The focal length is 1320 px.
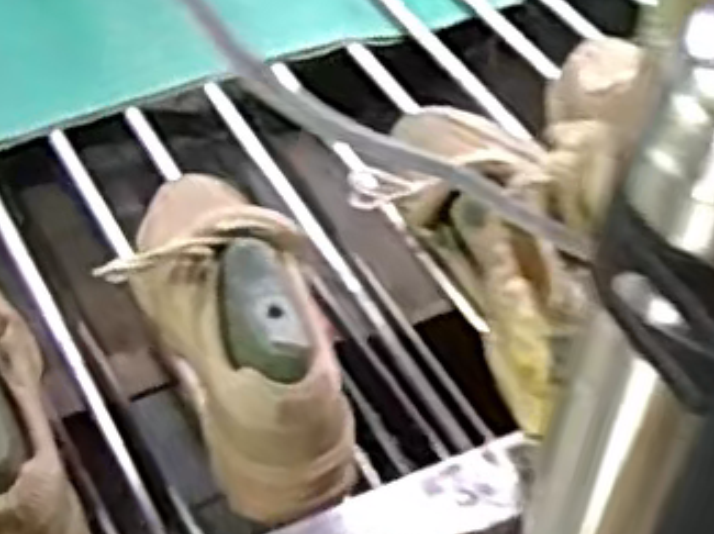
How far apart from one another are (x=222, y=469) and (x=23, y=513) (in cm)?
14.5

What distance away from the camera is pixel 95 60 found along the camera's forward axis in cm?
131.3

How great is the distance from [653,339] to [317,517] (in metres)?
0.363

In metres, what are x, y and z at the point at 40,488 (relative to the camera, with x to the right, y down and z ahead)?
(-0.180, 0.127, 0.734)

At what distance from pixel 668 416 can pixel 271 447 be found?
0.293 meters

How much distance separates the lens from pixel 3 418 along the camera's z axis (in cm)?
73.2

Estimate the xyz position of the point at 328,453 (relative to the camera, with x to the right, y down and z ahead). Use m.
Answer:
(-0.018, 0.116, 0.813)

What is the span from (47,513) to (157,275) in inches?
8.69

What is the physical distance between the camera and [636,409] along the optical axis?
55.5 centimetres

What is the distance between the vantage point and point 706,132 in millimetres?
464

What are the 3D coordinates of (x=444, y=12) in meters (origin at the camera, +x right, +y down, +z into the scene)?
(0.084, -0.248, 1.321)

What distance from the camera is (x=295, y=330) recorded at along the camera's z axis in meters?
0.780

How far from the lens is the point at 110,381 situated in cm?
133.7

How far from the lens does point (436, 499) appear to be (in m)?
0.822

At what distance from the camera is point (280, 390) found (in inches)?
30.06

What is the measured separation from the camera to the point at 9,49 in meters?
1.317

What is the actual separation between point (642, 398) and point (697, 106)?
0.139 metres

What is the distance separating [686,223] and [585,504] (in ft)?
0.569
